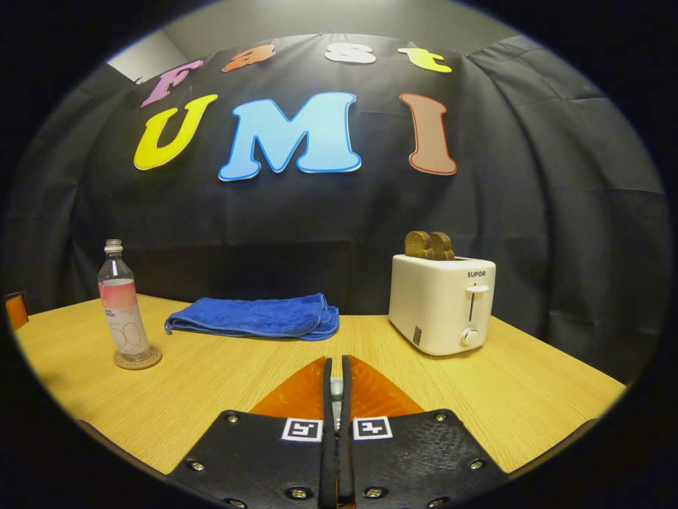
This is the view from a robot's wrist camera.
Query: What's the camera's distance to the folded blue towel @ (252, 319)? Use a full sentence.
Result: From the viewpoint of this photo, the folded blue towel @ (252, 319) is 40.7 cm away.
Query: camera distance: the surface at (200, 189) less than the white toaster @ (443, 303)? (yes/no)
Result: no
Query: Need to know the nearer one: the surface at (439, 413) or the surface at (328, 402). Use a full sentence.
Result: Of the surface at (439, 413) and the surface at (328, 402), the camera is closer to the surface at (439, 413).
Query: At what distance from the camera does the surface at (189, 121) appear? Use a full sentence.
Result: The photo places the surface at (189, 121) at a depth of 45.8 cm.
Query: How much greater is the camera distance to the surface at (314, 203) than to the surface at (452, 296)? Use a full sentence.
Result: The range offset of the surface at (314, 203) beyond the surface at (452, 296) is 21.9 cm.
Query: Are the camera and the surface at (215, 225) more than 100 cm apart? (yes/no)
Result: no
